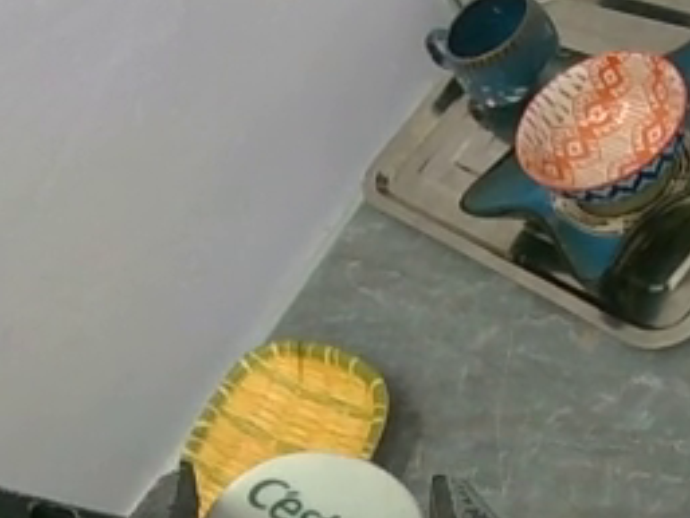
Compare pixel <334, 178> with pixel <540, 197>: which one is closer to the camera?
Answer:
Pixel <540, 197>.
Compare pixel <538, 57> with pixel <618, 210>: which one is closer to the camera?
Answer:
Pixel <618, 210>.
Is pixel <326, 106> at less than 1.4 m from the camera? Reply YES or NO.
Answer:
YES.
In three-dimensional space, how far apart are pixel <334, 178> and pixel <326, 106>?
Answer:
0.064 m.
Judge whether pixel <122, 323> lies more than 1.2 m away from the camera. Reply YES or NO.
Answer:
NO.
Can you tell how far pixel <315, 221> is from the camera?
Answer:
0.922 m.
